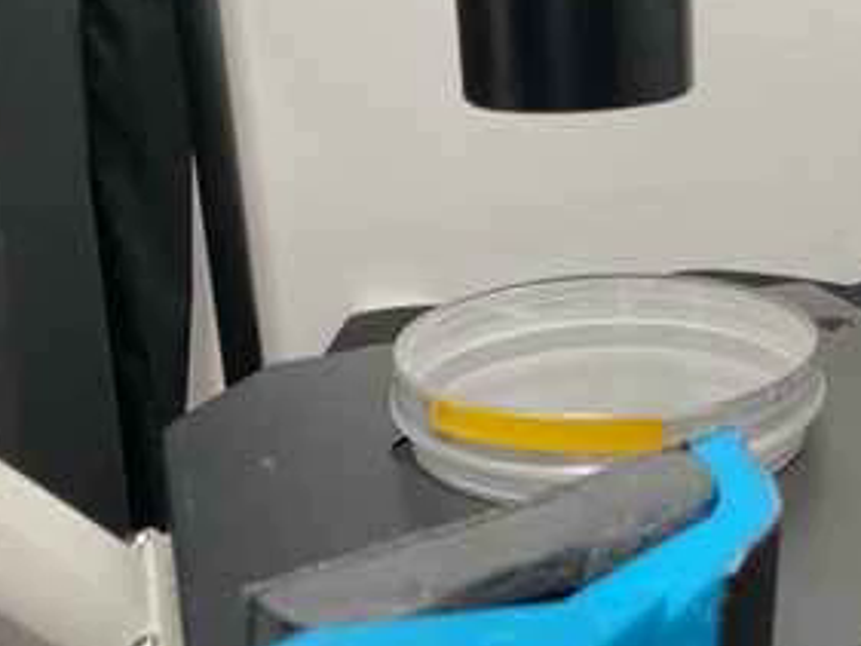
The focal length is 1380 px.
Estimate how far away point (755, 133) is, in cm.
86.6
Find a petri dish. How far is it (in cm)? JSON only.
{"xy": [534, 381], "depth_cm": 26.9}
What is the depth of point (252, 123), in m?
0.908
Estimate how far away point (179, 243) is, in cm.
93.0
